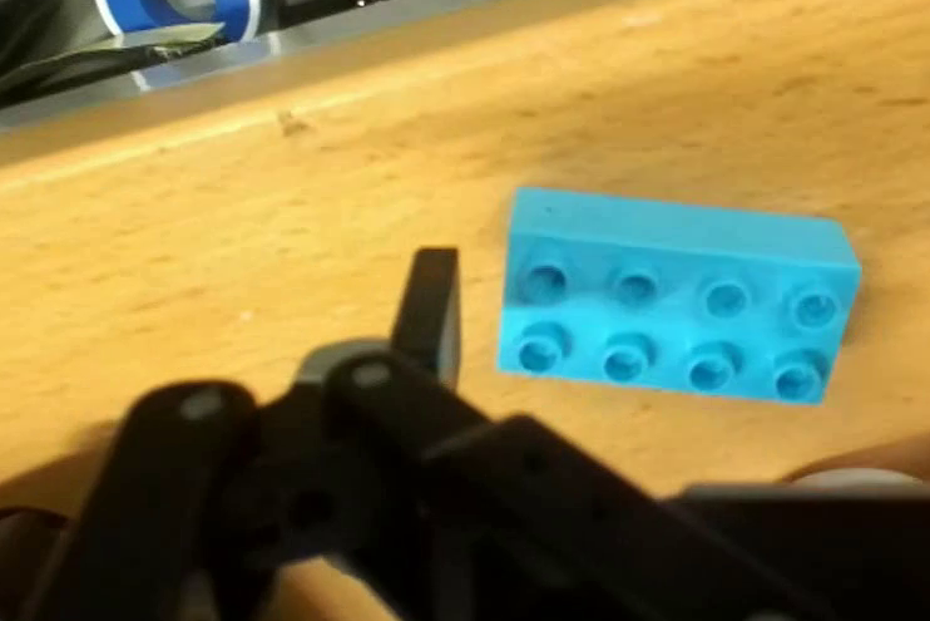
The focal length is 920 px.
What is the longest dimension of the blue brick at (677, 297)? [mm] Tell me briefly. Probably 65 mm.
Do you know how wide the blue brick at (677, 297) is? [mm] Tell me briefly. About 37 mm, judging by the image.
